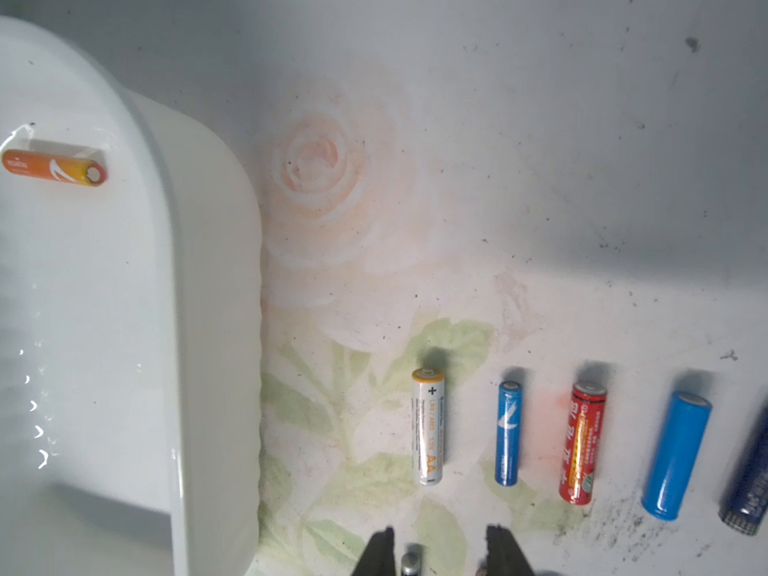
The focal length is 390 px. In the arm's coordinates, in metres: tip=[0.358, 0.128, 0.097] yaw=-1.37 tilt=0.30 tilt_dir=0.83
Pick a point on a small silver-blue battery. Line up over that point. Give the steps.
Small silver-blue battery: at (508, 422)
Going straight down, the gripper lands at: (431, 543)
Error right in the picture ≈ 0.019 m
Error up in the picture ≈ -0.006 m, after correcting for the viewing angle (in raw pixels, the point is above the landing spot)
Picture right, in the arm's axes = (cos(yaw), sin(yaw)) = (cos(-1.37), sin(-1.37)) = (0.199, -0.980)
Picture up, in the arm's axes = (-sin(yaw), cos(yaw)) = (0.980, 0.199)
Move = error right × picture right + error up × picture up = 0.019 × (0.199, -0.980) + (-0.006) × (0.980, 0.199) = (-0.002, -0.020) m
Target = tip + move = (0.358, 0.128) + (-0.002, -0.020) = (0.356, 0.108) m
Distance to move = √((-0.002)² + (-0.020)²) = 0.02010 m
Lined up before moving (within 0.02 m)? 0.02010 ≥ 0.02, so no
